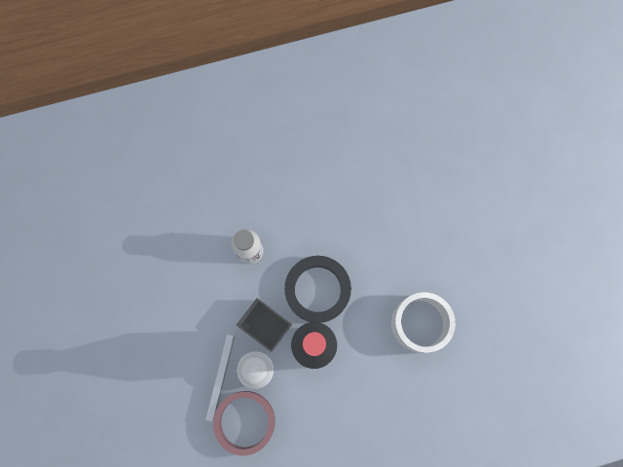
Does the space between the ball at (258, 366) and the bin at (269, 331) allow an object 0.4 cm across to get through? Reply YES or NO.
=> YES.
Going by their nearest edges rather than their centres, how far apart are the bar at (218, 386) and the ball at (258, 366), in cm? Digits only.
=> 2.0
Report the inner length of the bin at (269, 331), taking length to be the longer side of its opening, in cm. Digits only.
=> 6.5
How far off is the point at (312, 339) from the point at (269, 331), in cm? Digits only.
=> 21.6
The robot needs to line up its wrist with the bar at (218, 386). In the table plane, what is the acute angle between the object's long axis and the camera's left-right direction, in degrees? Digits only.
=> 78
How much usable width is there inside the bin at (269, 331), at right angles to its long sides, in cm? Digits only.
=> 5.0
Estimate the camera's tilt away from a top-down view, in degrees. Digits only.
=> 12
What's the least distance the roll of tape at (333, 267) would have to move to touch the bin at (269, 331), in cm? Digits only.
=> 1.7
